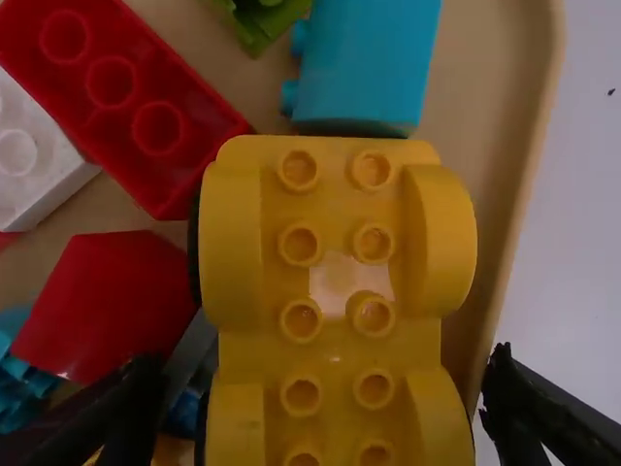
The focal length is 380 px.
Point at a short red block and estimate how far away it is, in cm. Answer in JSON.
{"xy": [112, 302], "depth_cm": 8.8}
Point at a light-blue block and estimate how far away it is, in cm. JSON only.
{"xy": [368, 63], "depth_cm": 8.0}
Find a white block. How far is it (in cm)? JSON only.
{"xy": [34, 149], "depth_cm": 10.0}
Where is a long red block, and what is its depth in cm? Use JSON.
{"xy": [112, 82], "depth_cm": 9.0}
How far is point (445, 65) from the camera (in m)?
0.104
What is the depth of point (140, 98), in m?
0.089
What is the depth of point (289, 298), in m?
0.076
